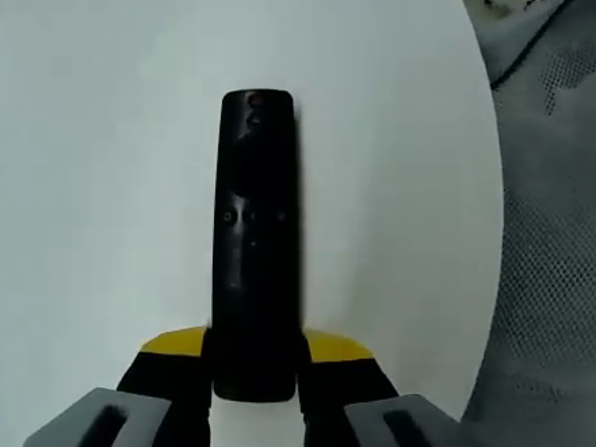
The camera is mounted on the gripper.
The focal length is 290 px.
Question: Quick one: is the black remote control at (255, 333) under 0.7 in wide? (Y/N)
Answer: N.

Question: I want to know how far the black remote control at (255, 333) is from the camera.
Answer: Somewhere near 10.3 cm.

